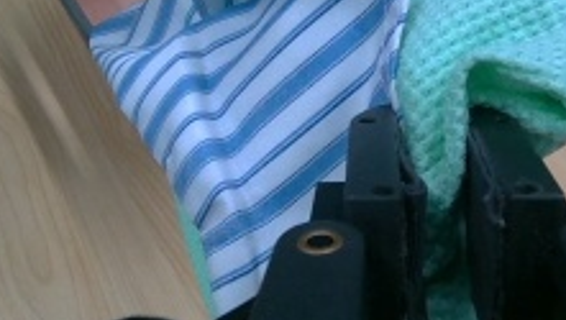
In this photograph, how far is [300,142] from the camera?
109 millimetres

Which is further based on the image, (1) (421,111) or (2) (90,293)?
(2) (90,293)

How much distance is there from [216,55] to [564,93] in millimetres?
80

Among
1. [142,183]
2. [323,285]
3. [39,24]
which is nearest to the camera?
[323,285]

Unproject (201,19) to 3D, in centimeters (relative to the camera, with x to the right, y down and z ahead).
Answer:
(-2.0, -3.5, 14.0)

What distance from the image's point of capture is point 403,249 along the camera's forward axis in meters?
0.074

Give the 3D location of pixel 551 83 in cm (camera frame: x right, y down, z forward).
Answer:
(4.4, -1.2, 8.4)

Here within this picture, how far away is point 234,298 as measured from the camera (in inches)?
4.12

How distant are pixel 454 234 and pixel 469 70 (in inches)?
1.06

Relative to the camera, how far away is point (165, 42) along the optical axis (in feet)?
0.470

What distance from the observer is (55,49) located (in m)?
0.367

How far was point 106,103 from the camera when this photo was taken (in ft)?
1.113

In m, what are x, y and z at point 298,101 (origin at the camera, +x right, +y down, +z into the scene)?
(0.003, -0.012, 0.113)

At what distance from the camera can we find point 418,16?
0.303 ft

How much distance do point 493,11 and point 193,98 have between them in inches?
2.66

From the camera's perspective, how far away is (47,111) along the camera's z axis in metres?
0.339

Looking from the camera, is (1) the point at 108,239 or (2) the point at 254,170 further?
(1) the point at 108,239

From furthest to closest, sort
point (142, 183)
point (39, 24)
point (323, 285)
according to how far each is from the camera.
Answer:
1. point (39, 24)
2. point (142, 183)
3. point (323, 285)

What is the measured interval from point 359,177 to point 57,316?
0.232 meters

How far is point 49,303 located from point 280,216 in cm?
20.5

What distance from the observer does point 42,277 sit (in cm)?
28.3

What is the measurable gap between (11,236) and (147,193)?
2.49 inches
